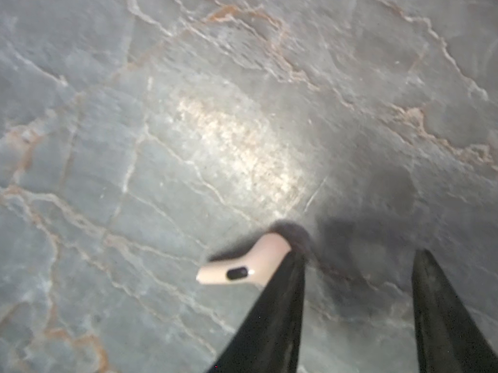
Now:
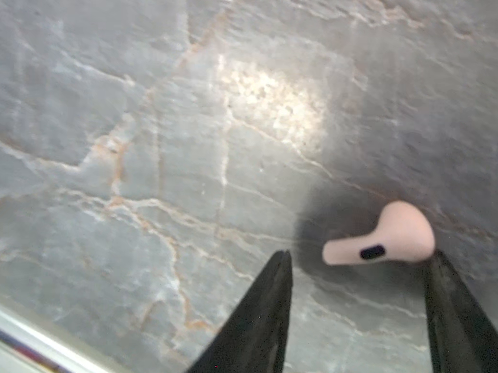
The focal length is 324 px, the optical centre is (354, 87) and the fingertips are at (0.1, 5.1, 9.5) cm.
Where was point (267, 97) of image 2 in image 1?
[182, 121]
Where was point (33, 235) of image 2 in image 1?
out of view
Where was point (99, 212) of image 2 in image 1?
out of view
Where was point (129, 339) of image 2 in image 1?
out of view
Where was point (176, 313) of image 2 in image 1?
[39, 318]
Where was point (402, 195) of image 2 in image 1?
[279, 228]
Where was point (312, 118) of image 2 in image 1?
[217, 146]
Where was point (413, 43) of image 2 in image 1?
[309, 101]
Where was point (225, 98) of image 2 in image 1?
[145, 114]
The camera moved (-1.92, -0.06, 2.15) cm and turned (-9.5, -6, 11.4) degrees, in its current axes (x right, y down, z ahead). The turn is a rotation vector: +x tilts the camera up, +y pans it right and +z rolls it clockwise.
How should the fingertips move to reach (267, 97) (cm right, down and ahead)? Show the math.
Same point in image 1: (182, 121)
Lens distortion: small
With the camera's turn undone = (182, 121) rotated by (9.5, 6, -11.4) degrees = (229, 95)
Disparity in x = 229 - 267 = -38 px
Pixels from centre = 229 - 354 = -125 px
Depth = (focal length * move right - pixels from centre * move ahead) / disparity = (324 * (-1.92) - (-125) * 2.15) / (-38) = (-622.08 - (-268.75)) / (-38) = -353.33 / (-38) = 9.3 cm
Right of the camera = (x - centre x) * depth / focal length = (267 - 354) * 9.3 / 324 = -2.5 cm
Down from the camera = (y - centre y) * depth / focal length = (97 - 87) * 9.3 / 324 = 0.3 cm
Offset = (right, down, depth) - fingertips = (-2.5, 0.3, 9.3) - (0.1, 5.1, 9.5) = (-2.6, -4.8, -0.2) cm
Between the fingers? no
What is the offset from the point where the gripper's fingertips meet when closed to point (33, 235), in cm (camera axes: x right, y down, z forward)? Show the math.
Same point in image 1: out of view, so can't triangulate
Depth by eye ~ 11.7 cm
Right of the camera ~ -11.6 cm
Down from the camera ~ 5.0 cm
Offset = (right, down, depth) - fingertips = (-11.6, 5.0, 11.7) - (0.1, 5.1, 9.5) = (-11.7, -0.1, 2.2) cm
Between the fingers? no
